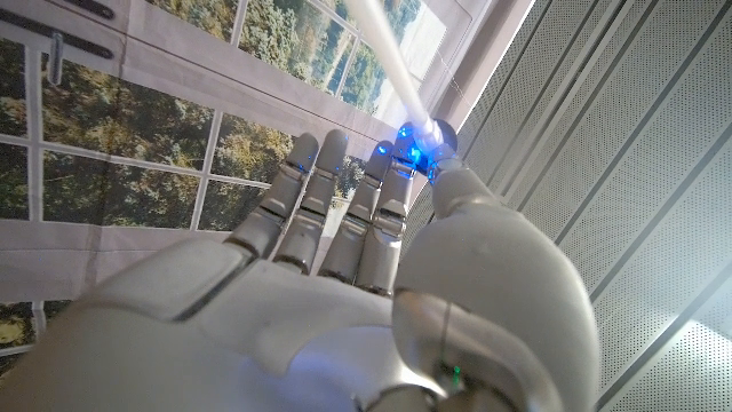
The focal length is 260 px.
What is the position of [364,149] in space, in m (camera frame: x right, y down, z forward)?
(-0.016, -0.152, 0.637)

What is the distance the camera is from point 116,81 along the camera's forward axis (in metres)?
0.355

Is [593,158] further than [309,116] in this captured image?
Yes

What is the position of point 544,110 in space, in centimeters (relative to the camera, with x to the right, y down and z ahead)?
(77.6, -43.1, 113.7)

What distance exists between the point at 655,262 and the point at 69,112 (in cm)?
151.2

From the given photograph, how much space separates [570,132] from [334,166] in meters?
1.297

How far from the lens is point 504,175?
4.045 ft

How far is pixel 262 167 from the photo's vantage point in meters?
0.527

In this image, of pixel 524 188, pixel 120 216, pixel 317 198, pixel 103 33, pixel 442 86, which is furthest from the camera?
pixel 524 188

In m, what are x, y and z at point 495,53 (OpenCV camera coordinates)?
(0.318, -0.381, 0.650)

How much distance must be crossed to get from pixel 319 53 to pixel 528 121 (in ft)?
3.581

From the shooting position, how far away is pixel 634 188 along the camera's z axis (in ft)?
3.037

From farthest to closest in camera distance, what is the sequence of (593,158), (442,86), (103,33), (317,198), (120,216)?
(593,158) → (442,86) → (120,216) → (103,33) → (317,198)

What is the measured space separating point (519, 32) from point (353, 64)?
117.0cm

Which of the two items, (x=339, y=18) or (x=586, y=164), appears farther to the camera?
(x=586, y=164)

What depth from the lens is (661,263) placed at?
34.20 inches

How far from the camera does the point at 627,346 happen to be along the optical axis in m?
0.914

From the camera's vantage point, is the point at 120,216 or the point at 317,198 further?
the point at 120,216

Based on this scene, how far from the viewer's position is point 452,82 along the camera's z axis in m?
0.659

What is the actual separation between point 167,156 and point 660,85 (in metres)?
1.479

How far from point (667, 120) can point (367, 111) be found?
3.531 ft

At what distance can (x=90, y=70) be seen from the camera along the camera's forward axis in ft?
1.107

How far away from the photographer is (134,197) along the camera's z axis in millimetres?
434
